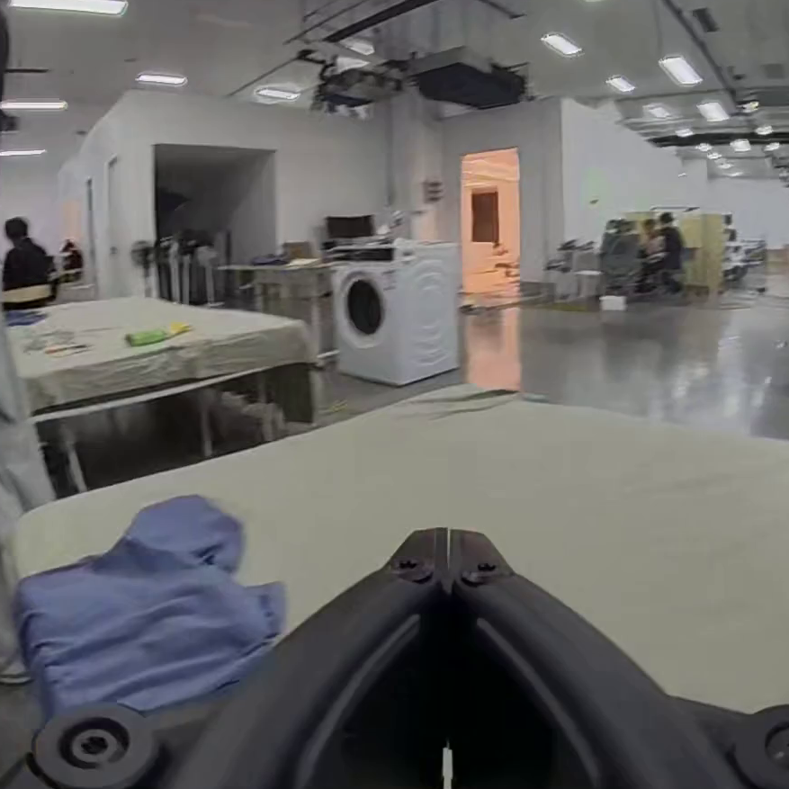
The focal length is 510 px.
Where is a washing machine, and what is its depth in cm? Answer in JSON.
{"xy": [397, 309], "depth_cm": 293.1}
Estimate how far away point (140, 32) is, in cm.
704.2
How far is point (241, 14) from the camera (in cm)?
725.0
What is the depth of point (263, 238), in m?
7.394
